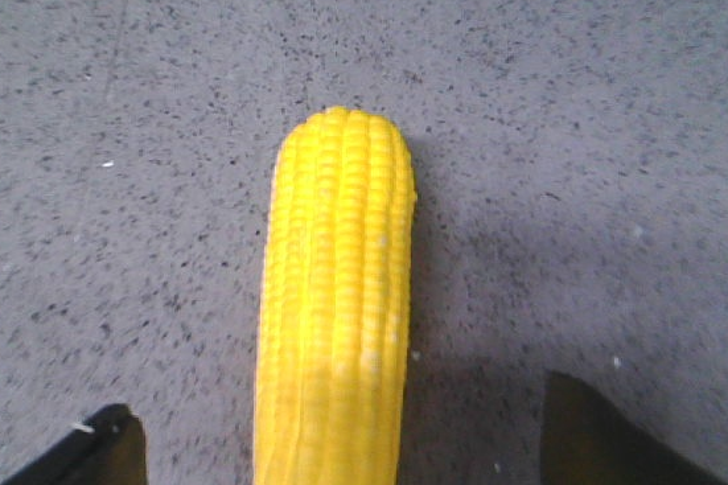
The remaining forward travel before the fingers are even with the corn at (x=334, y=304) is 9 centimetres.
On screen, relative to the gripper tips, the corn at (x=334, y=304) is higher.
